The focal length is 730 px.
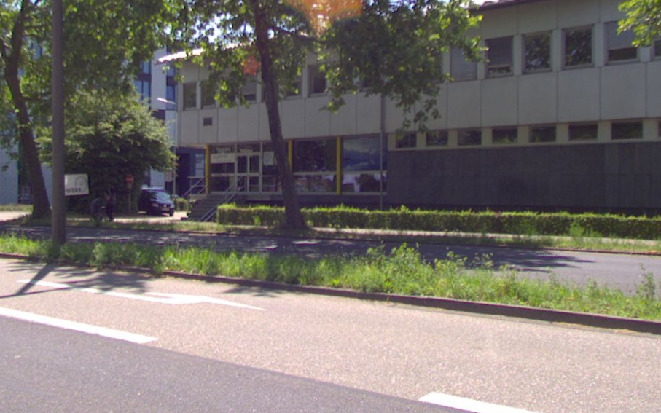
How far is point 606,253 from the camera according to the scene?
16373mm

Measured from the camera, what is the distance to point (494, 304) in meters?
8.75

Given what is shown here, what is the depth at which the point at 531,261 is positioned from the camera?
14.8 meters

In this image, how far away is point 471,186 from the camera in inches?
1194

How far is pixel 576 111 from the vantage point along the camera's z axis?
2743 cm

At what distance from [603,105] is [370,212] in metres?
10.9

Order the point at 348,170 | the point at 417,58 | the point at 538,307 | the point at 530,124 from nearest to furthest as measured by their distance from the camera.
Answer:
the point at 538,307 → the point at 417,58 → the point at 530,124 → the point at 348,170

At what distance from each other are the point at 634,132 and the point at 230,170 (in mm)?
20052

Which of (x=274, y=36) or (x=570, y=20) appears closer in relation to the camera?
(x=274, y=36)

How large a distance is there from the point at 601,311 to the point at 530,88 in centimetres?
2138

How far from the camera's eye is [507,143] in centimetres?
3281

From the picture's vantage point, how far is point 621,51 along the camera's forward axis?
2812 centimetres

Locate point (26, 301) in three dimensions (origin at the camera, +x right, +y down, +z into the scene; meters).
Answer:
(-4.11, 1.26, 9.50)

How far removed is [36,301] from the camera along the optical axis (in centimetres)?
954

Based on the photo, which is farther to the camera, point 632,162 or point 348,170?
point 348,170

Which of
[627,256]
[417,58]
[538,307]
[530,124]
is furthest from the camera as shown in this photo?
[530,124]

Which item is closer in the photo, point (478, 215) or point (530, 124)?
point (478, 215)

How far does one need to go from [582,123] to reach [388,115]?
8.04 m

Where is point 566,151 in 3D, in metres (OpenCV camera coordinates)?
(8.70, -2.02, 28.12)

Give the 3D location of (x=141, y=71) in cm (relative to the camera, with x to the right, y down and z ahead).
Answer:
(-614, -426, 2292)

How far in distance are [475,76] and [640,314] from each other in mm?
22736

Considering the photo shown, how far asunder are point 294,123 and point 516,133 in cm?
1031

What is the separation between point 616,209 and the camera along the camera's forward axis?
27.3 meters
